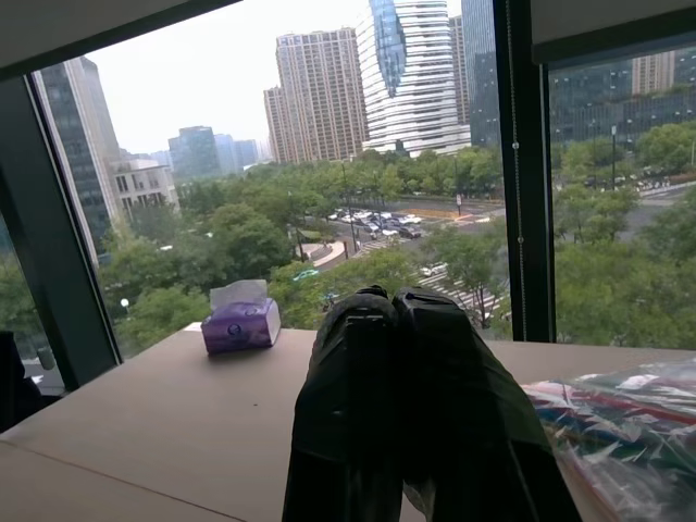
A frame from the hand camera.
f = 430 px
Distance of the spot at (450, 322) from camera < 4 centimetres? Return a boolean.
false

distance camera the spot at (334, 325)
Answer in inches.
About 3.2 inches from the camera.

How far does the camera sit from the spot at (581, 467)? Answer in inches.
Somewhere near 15.0 inches.

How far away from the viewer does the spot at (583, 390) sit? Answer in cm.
I'd say 44.0 centimetres.

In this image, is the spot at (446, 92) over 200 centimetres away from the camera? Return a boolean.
false

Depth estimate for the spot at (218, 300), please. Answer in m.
Estimated at 0.798 metres.

